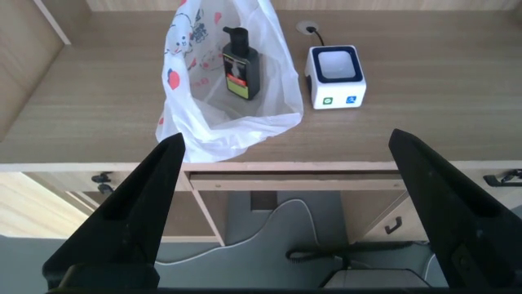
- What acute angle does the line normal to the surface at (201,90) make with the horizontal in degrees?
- Roughly 79 degrees
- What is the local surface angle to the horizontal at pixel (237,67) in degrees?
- Roughly 90 degrees
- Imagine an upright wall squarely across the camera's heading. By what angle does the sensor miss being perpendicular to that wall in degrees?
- Roughly 35 degrees
